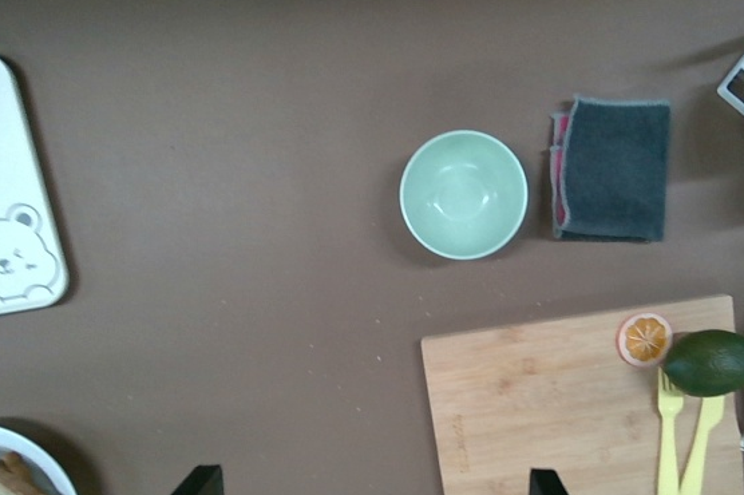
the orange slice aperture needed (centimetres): 5.6
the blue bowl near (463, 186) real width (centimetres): 12.0
